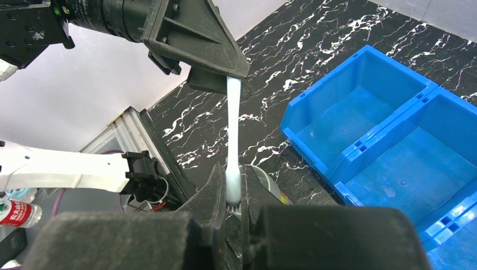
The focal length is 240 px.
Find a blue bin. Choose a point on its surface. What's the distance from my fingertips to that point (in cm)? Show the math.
Where the fingertips would meet: at (226, 166), depth ≈ 14.9 cm
Blue bin: at (372, 88), depth ≈ 54.3 cm
Forward = object depth − fingertip depth = 54.3 − 14.9 = 39.4 cm
Right of the fingertips ≈ 30.6 cm
Down from the fingertips ≈ -12.7 cm
Distance = √(forward² + right² + down²) = √(39.4² + 30.6² + (-12.7)²) = 51.5 cm
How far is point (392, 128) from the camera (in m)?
0.402
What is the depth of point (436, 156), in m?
0.461
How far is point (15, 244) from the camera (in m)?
0.653
